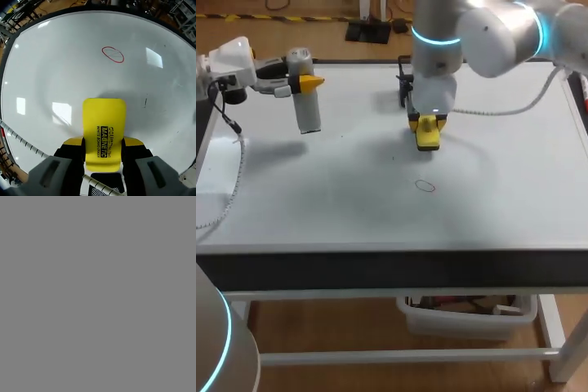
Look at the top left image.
What's the camera depth reading for point (170, 125) in millimetres? Tell me briefly. Answer: In this image, the depth of point (170, 125) is roughly 136 mm.
From the camera's viewpoint, is point (147, 123) closer in than the eraser near (104, 132)? Answer: no
What is the depth value of point (113, 88) in millimetres? Tell me briefly. Answer: Looking through the camera, point (113, 88) is about 143 mm away.
